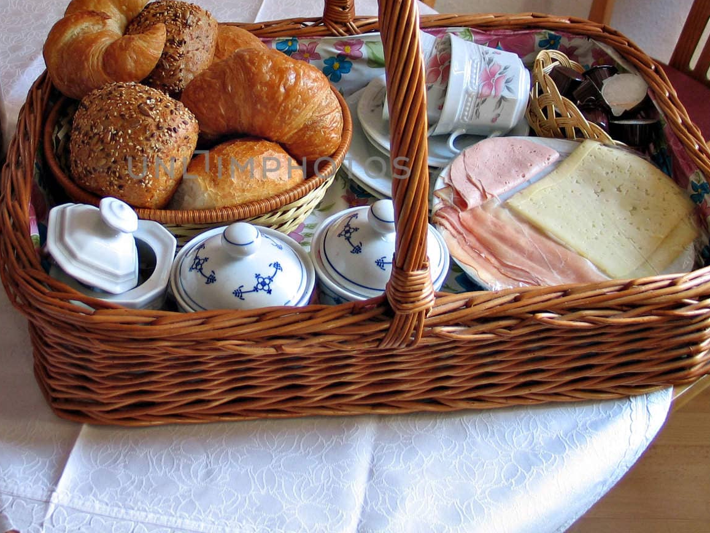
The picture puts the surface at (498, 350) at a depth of 65.5cm.
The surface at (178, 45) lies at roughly 79.8cm from the camera.
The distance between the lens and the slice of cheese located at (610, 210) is 77.9cm.
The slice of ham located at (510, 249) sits 75.0cm from the camera.
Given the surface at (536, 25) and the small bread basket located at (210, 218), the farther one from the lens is the surface at (536, 25).
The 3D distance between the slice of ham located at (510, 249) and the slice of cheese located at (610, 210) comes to 9.0cm.
